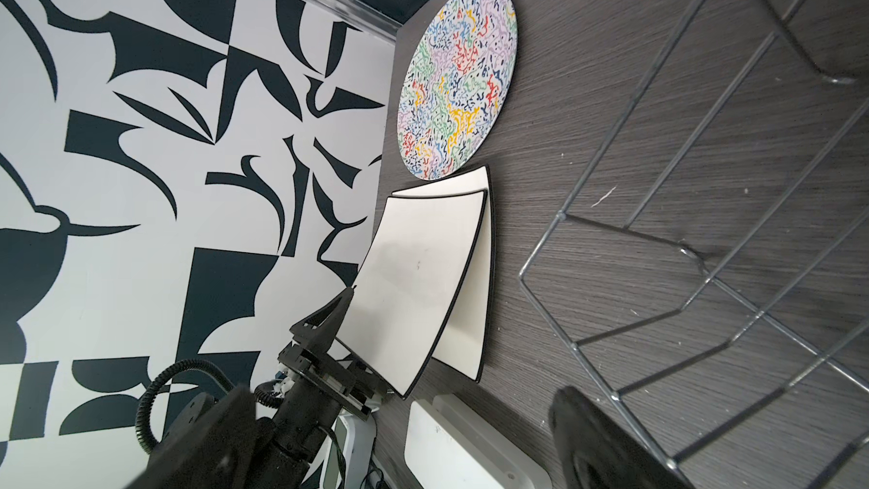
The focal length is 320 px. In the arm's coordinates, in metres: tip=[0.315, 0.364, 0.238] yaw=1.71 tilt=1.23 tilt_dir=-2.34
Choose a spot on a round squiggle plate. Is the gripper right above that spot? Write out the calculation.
Round squiggle plate: pixel (460, 68)
Where the gripper would land: (714, 373)
Error right in the picture: about -0.172 m
Error up in the picture: about 0.354 m
Picture right, in the arm's axes = (cos(yaw), sin(yaw)) = (cos(1.71), sin(1.71)) = (-0.139, 0.990)
Picture up, in the arm's axes = (-sin(yaw), cos(yaw)) = (-0.990, -0.139)
Move = error right * picture right + error up * picture up = -0.172 * (-0.139, 0.990) + 0.354 * (-0.990, -0.139) = (-0.327, -0.219) m
Target = tip + move = (0.315, 0.364) + (-0.327, -0.219) = (-0.012, 0.145) m
Distance to move = sqrt((-0.327)^2 + (-0.219)^2) = 0.394 m
Lined up (within 0.02 m)? 0.394 >= 0.02, so no
